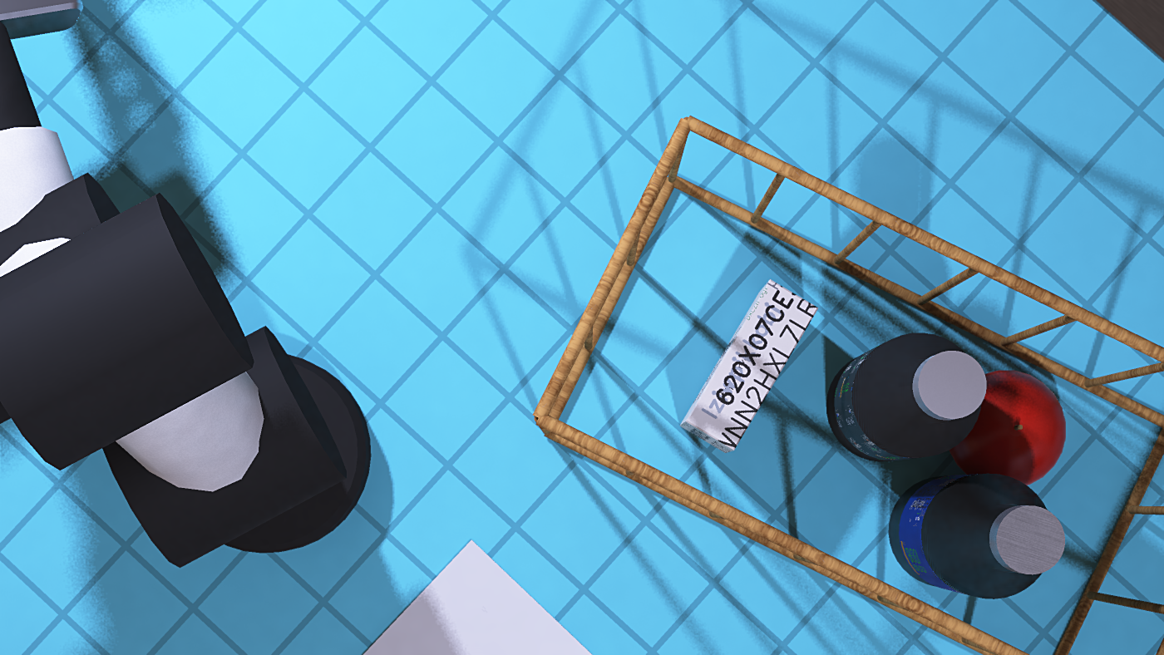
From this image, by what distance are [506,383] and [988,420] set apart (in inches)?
10.20

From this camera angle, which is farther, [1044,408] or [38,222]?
[1044,408]

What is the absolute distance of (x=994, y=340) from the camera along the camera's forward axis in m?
1.172

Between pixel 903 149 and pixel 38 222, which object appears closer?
pixel 38 222

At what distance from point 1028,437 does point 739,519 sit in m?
0.212

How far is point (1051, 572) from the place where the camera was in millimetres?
1170

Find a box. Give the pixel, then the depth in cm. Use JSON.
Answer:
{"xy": [749, 366], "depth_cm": 110.7}

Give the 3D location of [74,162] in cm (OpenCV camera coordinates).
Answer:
(-28.0, -9.1, 118.9)

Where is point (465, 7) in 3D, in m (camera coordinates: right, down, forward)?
(-0.065, -0.178, 1.195)

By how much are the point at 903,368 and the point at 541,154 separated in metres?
0.277

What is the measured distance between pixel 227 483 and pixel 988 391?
0.404 meters

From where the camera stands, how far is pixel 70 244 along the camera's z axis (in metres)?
0.860

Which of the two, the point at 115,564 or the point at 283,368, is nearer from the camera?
the point at 283,368

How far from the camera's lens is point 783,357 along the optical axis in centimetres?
110.7

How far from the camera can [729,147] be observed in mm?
996

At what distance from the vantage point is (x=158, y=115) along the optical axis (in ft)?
3.906

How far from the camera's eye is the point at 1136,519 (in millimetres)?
1172

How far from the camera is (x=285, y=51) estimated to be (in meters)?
1.193
